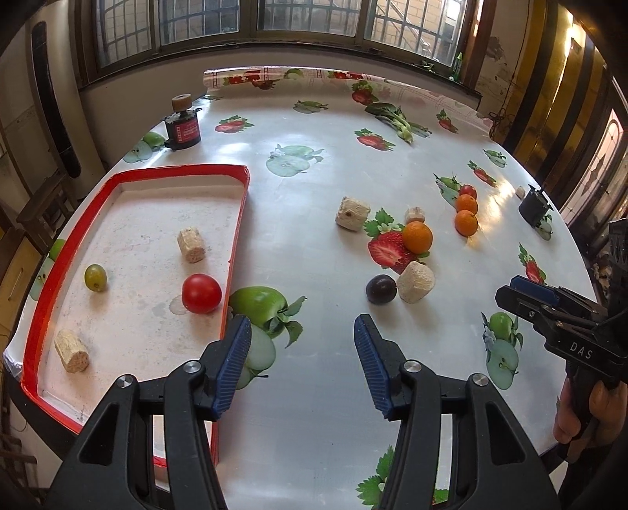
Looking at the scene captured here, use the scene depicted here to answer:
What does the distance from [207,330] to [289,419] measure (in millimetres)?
94

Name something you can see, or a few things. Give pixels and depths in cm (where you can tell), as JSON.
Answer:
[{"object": "red tomato", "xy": [201, 293], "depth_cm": 17.1}, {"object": "dark plum", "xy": [381, 289], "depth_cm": 19.3}, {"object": "red-rimmed tray", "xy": [236, 220]}, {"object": "cork lid", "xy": [182, 102], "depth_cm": 29.0}, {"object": "green grape", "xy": [95, 277], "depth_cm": 16.6}]

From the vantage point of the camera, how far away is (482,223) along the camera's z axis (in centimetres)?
29.6

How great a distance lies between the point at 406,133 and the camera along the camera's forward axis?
0.411 m

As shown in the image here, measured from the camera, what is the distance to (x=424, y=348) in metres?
0.184

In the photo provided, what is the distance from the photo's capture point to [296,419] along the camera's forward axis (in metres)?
0.147

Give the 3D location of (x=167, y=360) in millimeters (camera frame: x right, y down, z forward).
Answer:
(-106, 81, 156)

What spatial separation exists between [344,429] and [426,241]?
0.196 m

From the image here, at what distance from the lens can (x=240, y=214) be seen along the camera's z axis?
0.218 m

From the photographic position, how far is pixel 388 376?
72 mm

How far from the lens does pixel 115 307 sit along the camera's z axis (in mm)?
172

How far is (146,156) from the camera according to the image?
1.061 feet

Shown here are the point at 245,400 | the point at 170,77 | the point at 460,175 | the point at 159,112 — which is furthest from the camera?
the point at 159,112

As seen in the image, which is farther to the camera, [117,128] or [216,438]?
[117,128]

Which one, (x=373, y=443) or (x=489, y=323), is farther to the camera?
(x=489, y=323)

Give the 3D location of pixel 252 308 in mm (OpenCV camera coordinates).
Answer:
(-41, 43, 196)

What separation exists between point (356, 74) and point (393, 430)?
0.659m

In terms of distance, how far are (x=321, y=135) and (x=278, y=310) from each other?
1.084 feet
